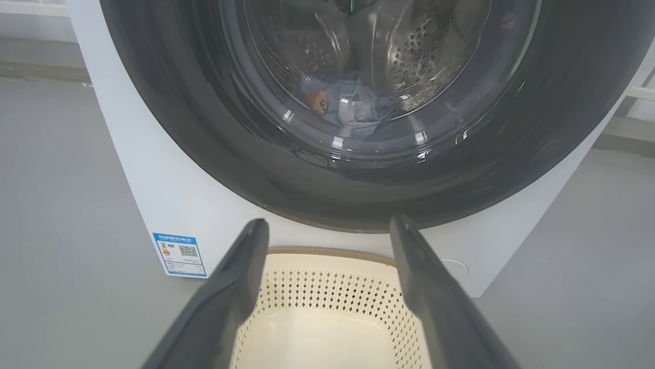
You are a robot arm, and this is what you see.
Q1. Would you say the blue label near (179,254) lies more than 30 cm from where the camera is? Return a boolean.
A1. True

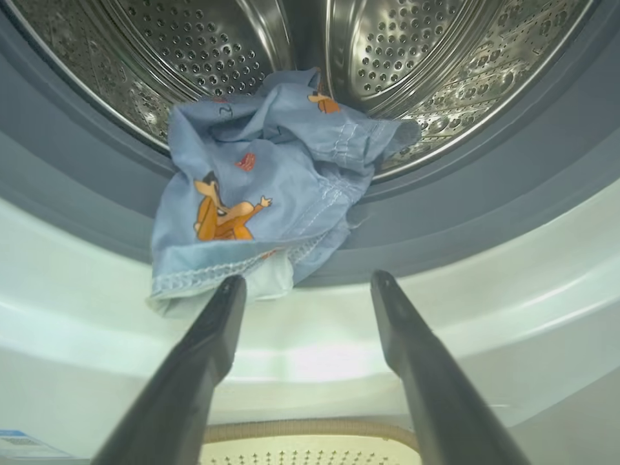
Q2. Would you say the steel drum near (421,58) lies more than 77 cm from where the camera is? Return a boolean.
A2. False

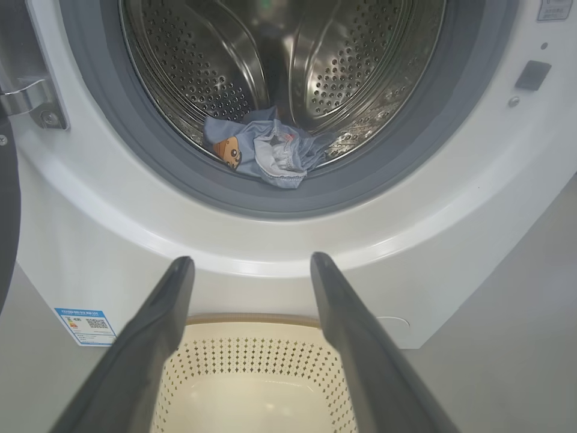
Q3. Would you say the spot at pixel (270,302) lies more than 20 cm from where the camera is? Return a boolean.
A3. True

